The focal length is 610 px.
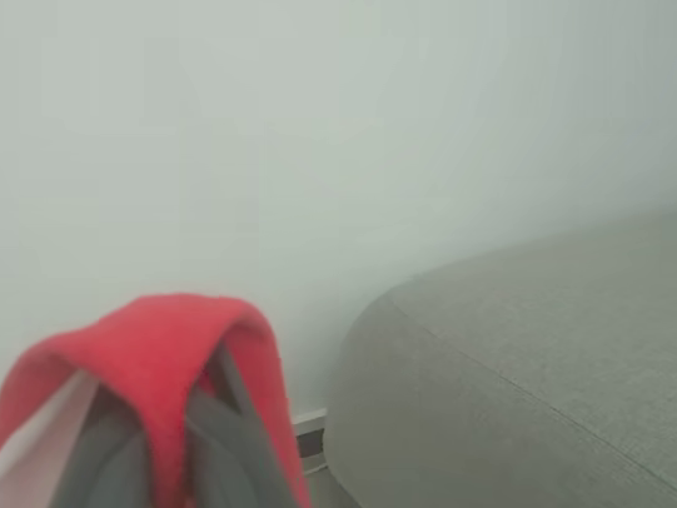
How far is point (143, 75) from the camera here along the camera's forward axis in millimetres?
581

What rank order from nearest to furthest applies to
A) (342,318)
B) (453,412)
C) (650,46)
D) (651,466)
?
(651,466)
(453,412)
(342,318)
(650,46)

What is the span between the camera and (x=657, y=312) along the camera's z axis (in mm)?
616

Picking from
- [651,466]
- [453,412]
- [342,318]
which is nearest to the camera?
[651,466]

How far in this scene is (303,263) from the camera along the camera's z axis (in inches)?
31.23

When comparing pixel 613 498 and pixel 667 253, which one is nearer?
pixel 613 498

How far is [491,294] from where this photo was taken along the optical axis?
2.186 feet

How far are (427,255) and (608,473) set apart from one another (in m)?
0.470

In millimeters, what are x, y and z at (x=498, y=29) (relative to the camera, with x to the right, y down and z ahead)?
(189, -273, 815)

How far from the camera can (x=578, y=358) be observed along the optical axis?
0.558 m

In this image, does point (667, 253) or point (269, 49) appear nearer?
point (269, 49)

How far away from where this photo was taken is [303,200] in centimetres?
75.3

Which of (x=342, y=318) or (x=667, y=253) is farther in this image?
(x=342, y=318)

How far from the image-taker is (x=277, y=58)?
2.164ft

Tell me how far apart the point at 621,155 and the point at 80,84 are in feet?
2.756

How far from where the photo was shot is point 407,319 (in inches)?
26.16

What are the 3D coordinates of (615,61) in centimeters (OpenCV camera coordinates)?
(37.4, -26.6, 95.9)

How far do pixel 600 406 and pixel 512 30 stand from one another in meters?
0.501

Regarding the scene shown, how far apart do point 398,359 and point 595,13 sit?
55.8 centimetres

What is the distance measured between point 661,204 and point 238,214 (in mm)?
806

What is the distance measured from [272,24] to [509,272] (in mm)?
362

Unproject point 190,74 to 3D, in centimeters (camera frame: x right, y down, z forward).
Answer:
(-14.5, -18.3, 61.0)

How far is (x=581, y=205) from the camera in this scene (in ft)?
3.496
